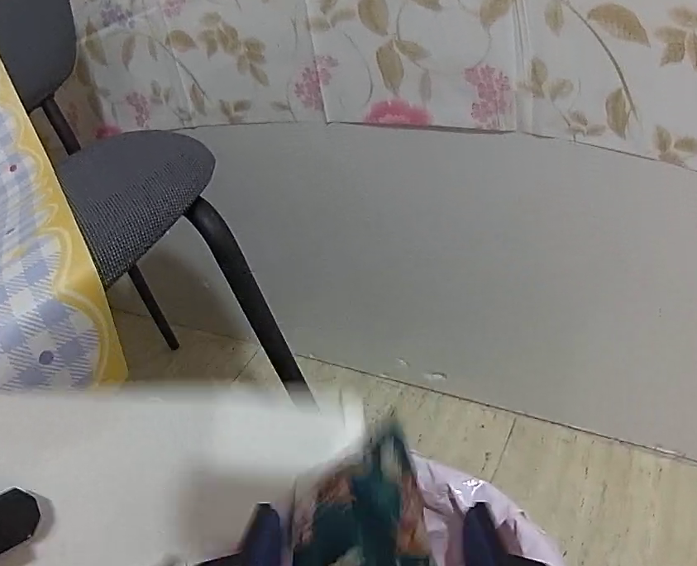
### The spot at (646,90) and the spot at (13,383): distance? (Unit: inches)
About 21in.

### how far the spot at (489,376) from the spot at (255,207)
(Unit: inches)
Around 16in.

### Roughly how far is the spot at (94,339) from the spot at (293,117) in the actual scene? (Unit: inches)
About 15in.

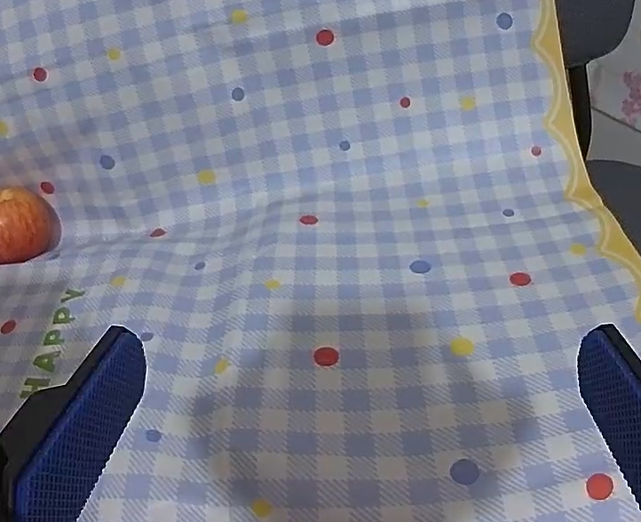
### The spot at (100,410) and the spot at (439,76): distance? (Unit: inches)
About 17in.

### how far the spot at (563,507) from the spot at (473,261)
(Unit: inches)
Around 8in.

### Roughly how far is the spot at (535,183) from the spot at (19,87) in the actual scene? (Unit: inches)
About 18in.

